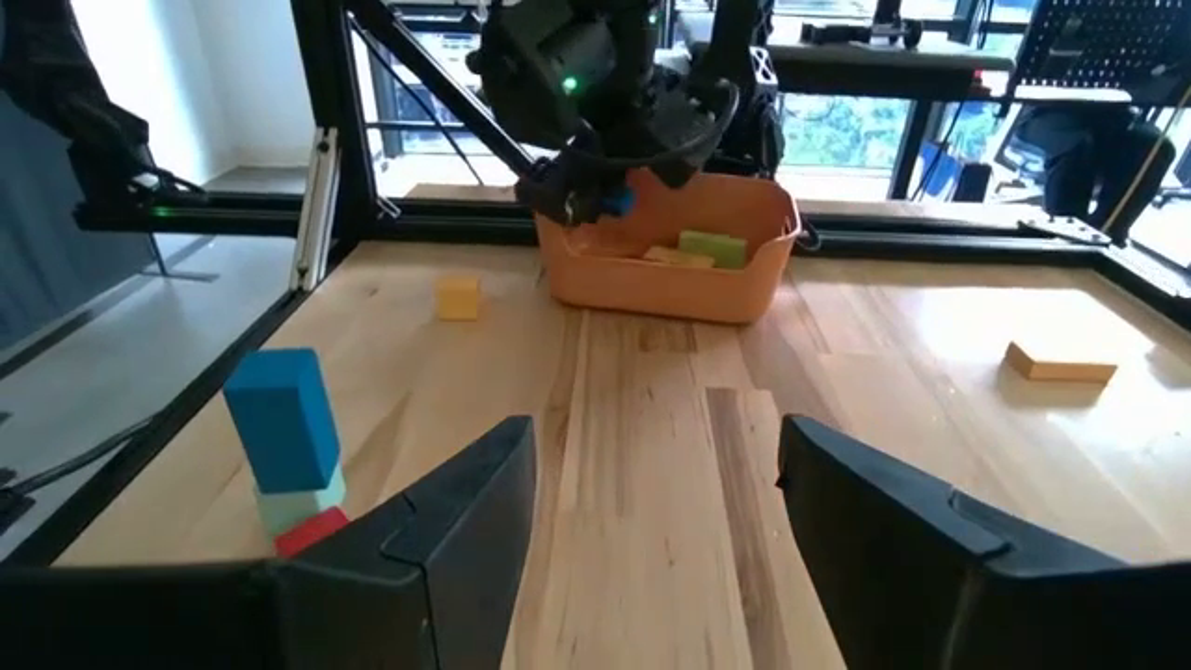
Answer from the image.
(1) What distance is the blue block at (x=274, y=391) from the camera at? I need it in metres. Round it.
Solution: 0.25 m
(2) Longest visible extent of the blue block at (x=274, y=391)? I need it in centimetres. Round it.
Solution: 7 cm
